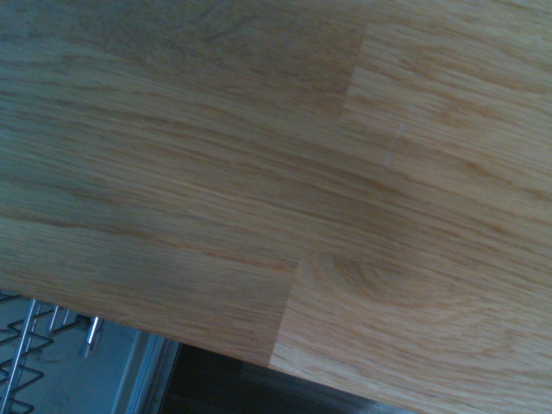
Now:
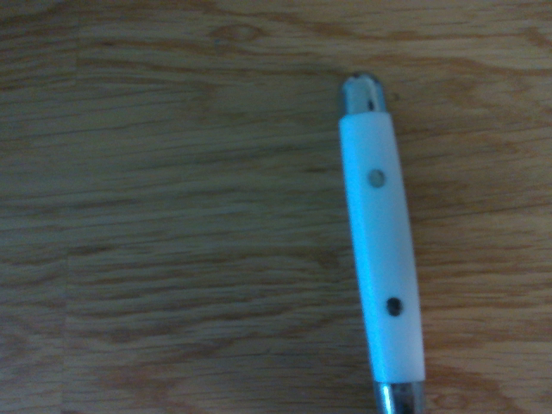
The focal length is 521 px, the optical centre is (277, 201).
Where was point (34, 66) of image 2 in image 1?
out of view
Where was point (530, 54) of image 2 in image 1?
out of view
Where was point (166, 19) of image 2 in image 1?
out of view
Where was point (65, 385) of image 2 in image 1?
out of view
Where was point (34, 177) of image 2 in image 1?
out of view
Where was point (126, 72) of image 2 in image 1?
out of view
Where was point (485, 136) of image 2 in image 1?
out of view
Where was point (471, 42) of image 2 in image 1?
out of view
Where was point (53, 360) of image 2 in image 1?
out of view
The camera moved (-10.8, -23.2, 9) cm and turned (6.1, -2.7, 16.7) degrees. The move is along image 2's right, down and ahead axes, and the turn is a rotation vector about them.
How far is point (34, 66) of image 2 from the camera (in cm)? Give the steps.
Match in image 1: out of view, so can't triangulate
Depth by eye ≈ 16.7 cm
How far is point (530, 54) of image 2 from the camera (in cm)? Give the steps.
Match in image 1: out of view, so can't triangulate
Depth by eye ≈ 15.6 cm
